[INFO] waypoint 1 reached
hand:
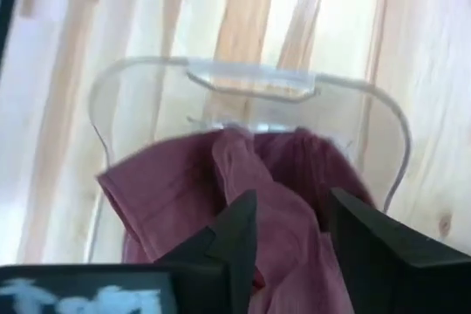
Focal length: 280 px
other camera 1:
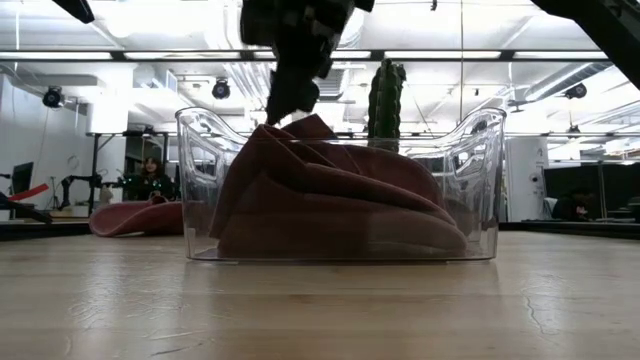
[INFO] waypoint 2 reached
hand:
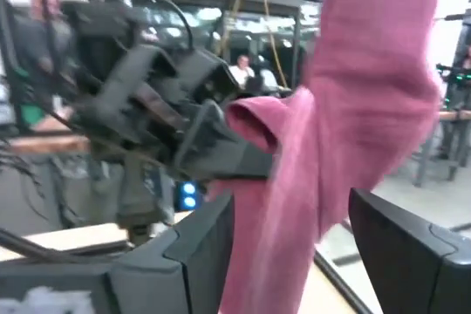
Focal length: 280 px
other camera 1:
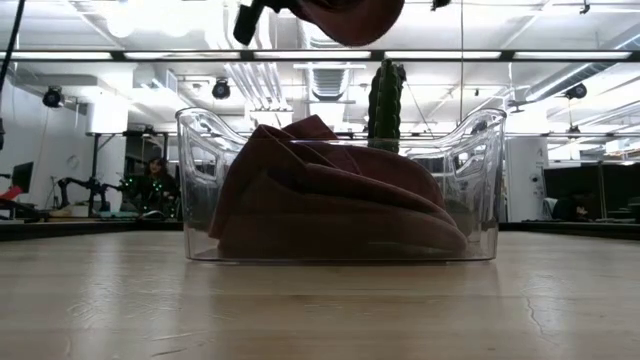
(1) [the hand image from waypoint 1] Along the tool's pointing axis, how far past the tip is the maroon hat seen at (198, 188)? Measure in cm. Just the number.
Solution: 7.2
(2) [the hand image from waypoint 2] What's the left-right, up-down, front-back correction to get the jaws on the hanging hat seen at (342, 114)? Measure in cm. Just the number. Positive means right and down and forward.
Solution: 2.9, -2.1, 6.2
